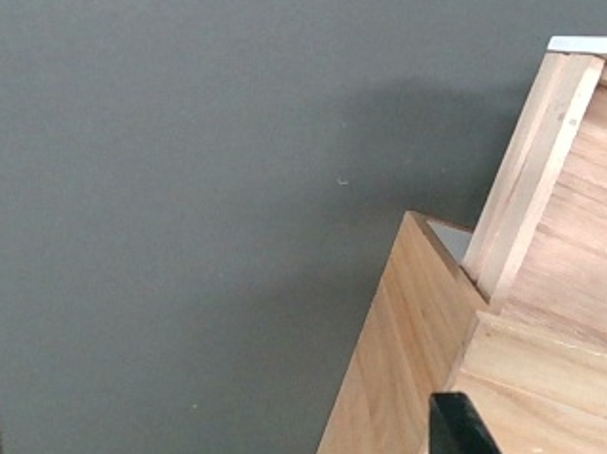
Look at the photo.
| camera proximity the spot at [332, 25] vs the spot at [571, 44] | The spot at [571, 44]. |
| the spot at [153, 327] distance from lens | 0.610 m. |
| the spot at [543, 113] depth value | 0.426 m. |
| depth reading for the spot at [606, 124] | 0.438 m. |
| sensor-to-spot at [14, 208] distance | 0.574 m. |
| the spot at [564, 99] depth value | 0.405 m. |
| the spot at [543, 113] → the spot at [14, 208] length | 0.399 m. |
